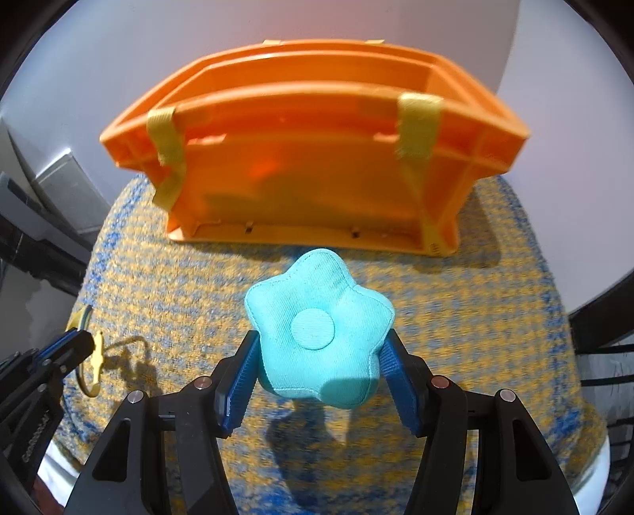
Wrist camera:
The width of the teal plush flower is seven centimetres.
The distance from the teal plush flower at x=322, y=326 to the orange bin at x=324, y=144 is ten centimetres.
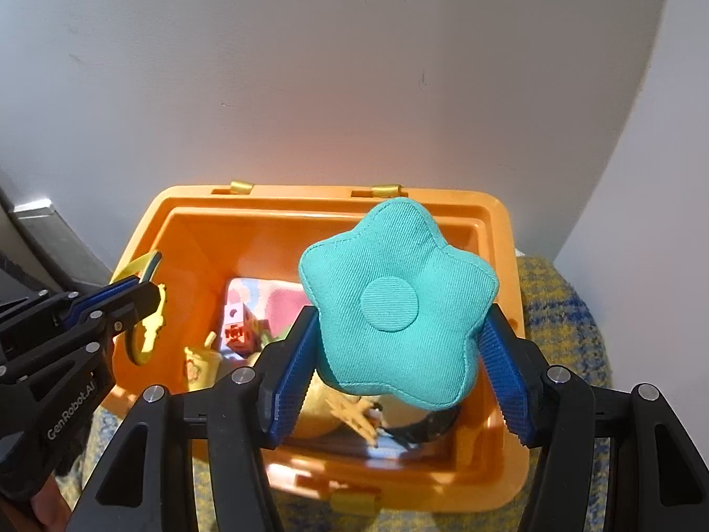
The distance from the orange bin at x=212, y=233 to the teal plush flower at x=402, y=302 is twenty-three centimetres.
